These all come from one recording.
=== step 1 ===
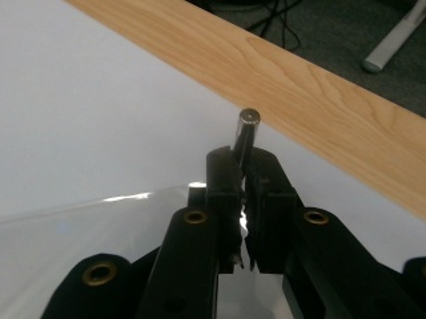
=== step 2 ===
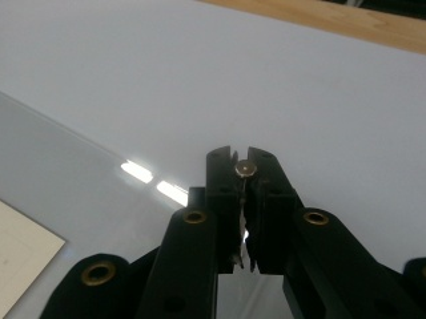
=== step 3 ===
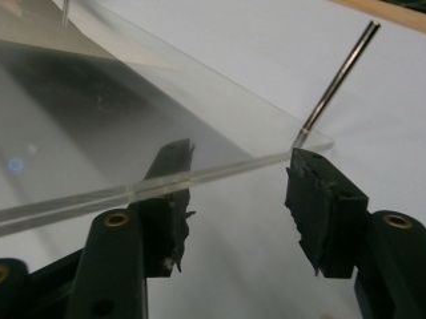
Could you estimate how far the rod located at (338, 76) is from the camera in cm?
15.5 centimeters
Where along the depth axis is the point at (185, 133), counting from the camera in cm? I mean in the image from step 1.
16.4 centimeters
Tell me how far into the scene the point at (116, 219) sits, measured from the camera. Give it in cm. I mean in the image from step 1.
13.6 centimeters
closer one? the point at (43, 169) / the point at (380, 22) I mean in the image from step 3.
the point at (43, 169)
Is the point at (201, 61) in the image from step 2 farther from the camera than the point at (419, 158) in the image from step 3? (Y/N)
Y
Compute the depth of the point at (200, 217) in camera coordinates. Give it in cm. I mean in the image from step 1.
7.4 centimeters
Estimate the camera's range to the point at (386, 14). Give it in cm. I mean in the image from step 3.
32.8 centimeters
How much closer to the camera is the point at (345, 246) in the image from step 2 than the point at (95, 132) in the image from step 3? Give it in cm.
12.7 centimeters
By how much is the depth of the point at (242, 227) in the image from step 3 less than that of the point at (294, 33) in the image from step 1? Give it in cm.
110.7 centimeters
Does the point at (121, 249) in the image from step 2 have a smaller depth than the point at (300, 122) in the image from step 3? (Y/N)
Y
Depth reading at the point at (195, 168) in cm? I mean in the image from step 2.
16.5 centimeters
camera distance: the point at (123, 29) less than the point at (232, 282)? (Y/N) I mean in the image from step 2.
N
